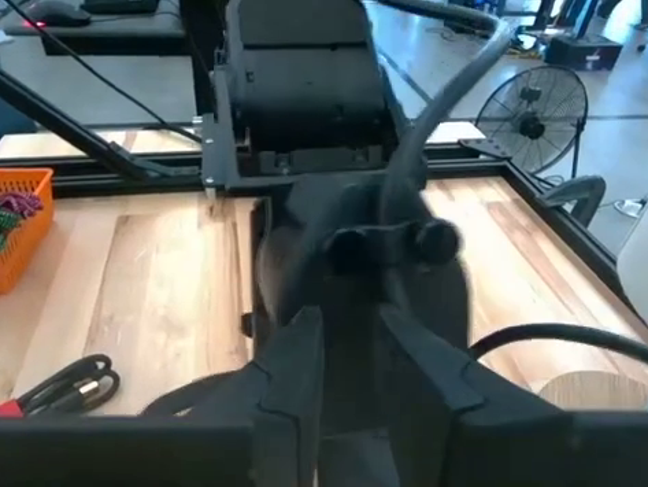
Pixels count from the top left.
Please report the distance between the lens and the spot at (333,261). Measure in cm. 12.2 centimeters
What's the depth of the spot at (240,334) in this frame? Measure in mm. 397 millimeters
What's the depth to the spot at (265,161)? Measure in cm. 17.6 centimeters
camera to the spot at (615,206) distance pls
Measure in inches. 89.9 inches
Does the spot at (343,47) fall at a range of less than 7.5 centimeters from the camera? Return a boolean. False
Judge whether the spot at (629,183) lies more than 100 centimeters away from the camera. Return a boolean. True
